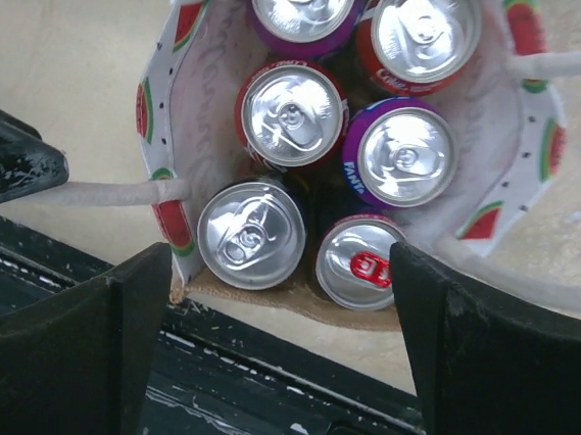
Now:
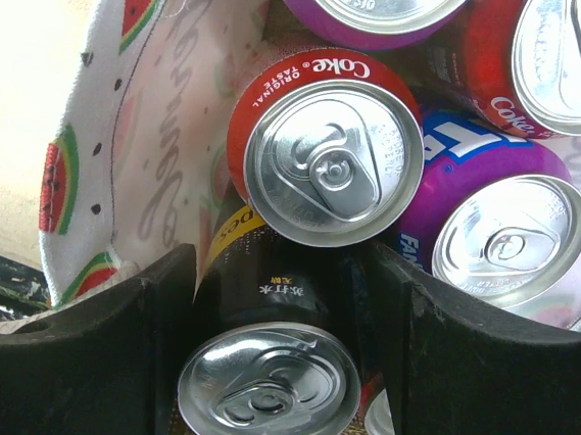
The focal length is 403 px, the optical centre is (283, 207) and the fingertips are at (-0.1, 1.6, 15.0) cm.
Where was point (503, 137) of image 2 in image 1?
[395, 96]
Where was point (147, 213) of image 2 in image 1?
[192, 169]
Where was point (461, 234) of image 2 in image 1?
[376, 153]
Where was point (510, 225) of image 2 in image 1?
[404, 142]
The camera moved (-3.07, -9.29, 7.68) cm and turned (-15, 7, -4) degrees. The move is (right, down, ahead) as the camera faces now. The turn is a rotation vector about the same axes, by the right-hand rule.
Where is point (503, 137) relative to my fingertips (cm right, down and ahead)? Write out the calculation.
Same point in image 1: (395, 96)
Lens distortion: small
Without the rotation = (395, 96) rotated by (15, -7, 4) degrees = (365, -17)
Disparity in y = -17 - 137 = -154 px
Pixels from centre = -17 - 207 = -224 px
Depth = (focal length * move down - pixels from centre * move ahead) / disparity = (403 * (-9.29) - (-224) * 7.68) / (-154) = (-3743.87 - (-1720.32)) / (-154) = -2023.55 / (-154) = 13.1 cm
Right of the camera ≈ 7.3 cm
Down from the camera ≈ -2.3 cm
From the fingertips = (right, down, depth) - fingertips = (7.3, -2.3, 13.1) - (-0.1, 1.6, 15.0) = (7.4, -3.9, -1.9) cm
Between the fingers? no
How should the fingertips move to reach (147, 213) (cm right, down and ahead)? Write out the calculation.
Same point in image 1: (192, 169)
Lens distortion: small
Without the rotation = (192, 169) rotated by (15, -7, 4) degrees = (137, 45)
Disparity in y = 45 - 213 = -168 px
Pixels from centre = 45 - 207 = -162 px
Depth = (focal length * move down - pixels from centre * move ahead) / disparity = (403 * (-9.29) - (-162) * 7.68) / (-168) = (-3743.87 - (-1244.16)) / (-168) = -2499.71 / (-168) = 14.9 cm
Right of the camera = (x - centre x) * depth / focal length = (147 - 283) * 14.9 / 403 = -5.0 cm
Down from the camera = (y - centre y) * depth / focal length = (213 - 207) * 14.9 / 403 = 0.2 cm
From the fingertips = (right, down, depth) - fingertips = (-5.0, 0.2, 14.9) - (-0.1, 1.6, 15.0) = (-4.9, -1.4, -0.1) cm
Between the fingers? maybe
